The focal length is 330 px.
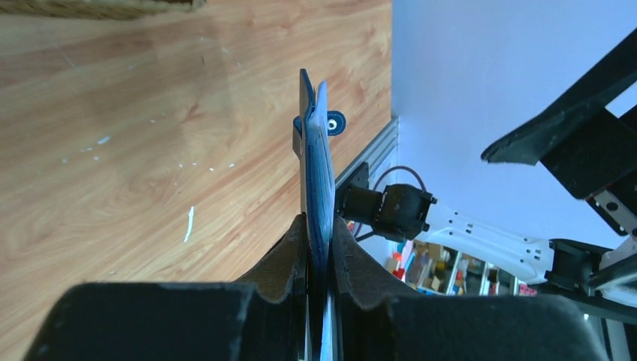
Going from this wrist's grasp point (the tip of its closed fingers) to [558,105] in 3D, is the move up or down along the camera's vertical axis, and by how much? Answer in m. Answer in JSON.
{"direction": "up", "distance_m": 0.063}

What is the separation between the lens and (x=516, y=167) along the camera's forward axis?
2.353ft

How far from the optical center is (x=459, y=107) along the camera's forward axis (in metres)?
0.709

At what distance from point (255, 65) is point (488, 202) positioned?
0.688 metres

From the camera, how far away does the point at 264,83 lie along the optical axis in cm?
35.0

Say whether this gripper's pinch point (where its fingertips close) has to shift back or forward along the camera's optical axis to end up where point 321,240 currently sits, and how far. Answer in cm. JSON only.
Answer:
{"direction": "back", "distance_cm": 4.7}

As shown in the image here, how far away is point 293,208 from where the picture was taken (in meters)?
0.453

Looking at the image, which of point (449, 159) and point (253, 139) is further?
point (449, 159)

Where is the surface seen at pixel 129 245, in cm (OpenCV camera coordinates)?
(-15.2, 4.8, 25.2)

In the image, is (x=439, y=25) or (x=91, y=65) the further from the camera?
(x=439, y=25)

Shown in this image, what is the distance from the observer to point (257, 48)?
13.02 inches

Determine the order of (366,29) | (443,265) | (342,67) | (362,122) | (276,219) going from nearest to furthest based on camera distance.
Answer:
(276,219)
(342,67)
(366,29)
(362,122)
(443,265)

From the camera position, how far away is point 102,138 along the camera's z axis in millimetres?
219

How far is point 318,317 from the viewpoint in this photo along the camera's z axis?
9.6 centimetres

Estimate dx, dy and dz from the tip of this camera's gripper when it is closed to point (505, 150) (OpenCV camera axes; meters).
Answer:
(0.109, -0.037, 0.042)

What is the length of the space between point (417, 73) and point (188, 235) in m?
0.602

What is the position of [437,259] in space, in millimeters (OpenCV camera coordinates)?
(1645, 1107, 4711)

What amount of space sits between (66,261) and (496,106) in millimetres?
731

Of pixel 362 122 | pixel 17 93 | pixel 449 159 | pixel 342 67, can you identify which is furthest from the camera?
pixel 449 159

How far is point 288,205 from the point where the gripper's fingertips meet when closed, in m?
0.295

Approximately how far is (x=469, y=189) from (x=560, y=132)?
63.9cm

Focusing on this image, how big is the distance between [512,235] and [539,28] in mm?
374

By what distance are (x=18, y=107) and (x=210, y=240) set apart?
187mm

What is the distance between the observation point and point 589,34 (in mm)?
540

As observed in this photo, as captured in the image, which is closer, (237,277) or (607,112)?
(607,112)

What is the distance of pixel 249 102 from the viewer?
1.106ft

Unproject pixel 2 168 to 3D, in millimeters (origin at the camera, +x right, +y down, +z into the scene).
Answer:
(-178, -8, 178)
